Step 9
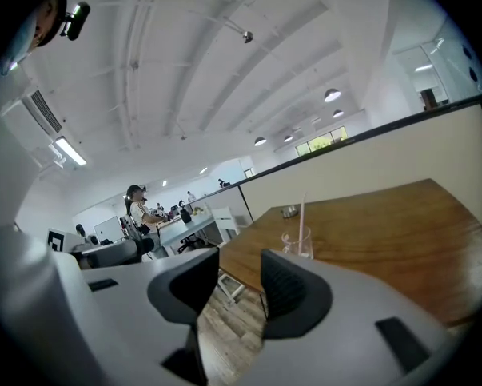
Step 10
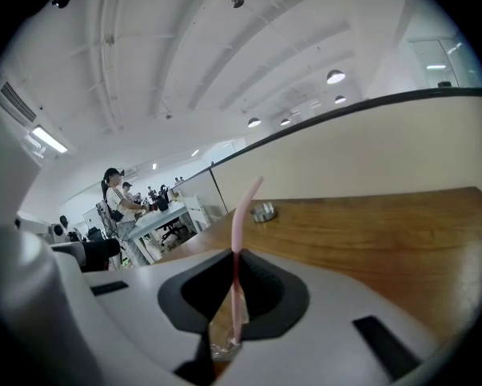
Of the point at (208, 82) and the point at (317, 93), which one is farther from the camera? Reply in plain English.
The point at (317, 93) is the farther one.
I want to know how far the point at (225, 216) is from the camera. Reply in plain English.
It's roughly 2.0 ft from the lens.
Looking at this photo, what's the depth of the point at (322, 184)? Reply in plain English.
Roughly 1.3 ft from the viewpoint.
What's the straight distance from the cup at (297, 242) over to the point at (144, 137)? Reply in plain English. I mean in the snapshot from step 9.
Roughly 15.7 ft.
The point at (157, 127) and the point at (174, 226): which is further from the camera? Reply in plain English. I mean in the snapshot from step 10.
The point at (157, 127) is the more distant one.
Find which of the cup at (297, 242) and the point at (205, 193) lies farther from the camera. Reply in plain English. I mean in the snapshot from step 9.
The point at (205, 193) sits farther back.
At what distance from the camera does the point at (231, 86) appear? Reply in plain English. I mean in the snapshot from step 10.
It's about 10.5 ft away.
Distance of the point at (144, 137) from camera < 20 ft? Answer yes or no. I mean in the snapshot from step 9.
yes
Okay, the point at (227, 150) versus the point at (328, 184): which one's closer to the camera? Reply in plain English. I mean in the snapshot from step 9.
The point at (328, 184).
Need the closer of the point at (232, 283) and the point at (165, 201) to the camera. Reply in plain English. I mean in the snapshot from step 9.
The point at (232, 283) is closer.
